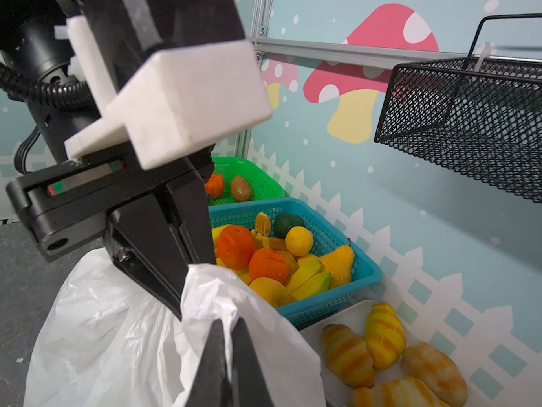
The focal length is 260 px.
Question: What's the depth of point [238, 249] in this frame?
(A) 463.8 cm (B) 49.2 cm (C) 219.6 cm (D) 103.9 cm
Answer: B

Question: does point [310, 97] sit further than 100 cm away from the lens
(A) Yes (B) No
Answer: B

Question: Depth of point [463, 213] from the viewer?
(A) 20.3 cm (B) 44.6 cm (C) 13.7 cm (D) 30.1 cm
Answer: B

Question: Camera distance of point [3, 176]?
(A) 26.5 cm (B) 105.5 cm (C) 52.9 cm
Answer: C

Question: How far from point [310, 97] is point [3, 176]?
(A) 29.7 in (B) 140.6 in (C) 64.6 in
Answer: A

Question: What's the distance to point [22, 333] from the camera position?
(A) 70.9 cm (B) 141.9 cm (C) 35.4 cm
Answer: C

